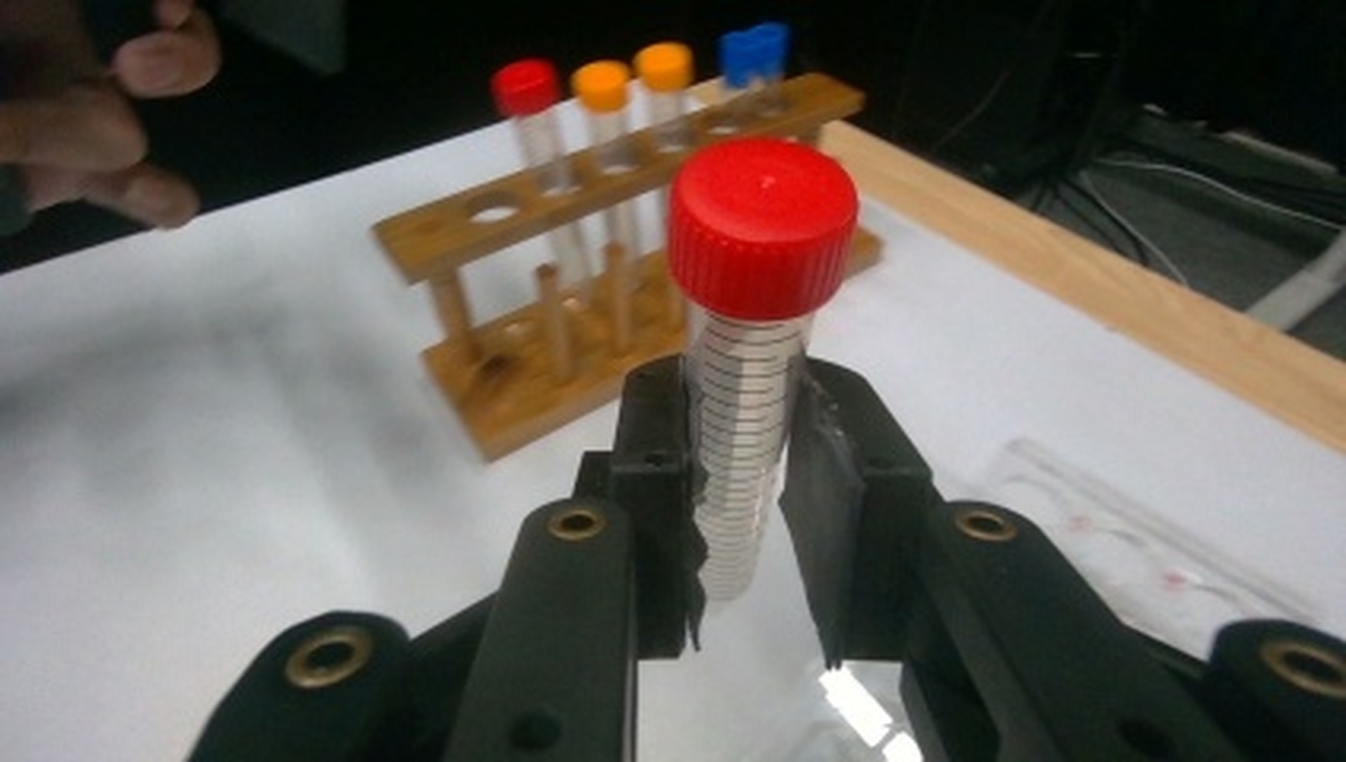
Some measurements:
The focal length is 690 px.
Measure the width of the red screw cap seen at x=763, y=201 from the image. Tell me briefly.
Answer: Something like 1.6 cm.
Give me the depth of the red screw cap seen at x=763, y=201. Answer in a sentence.
Answer: The depth is 6.1 cm.
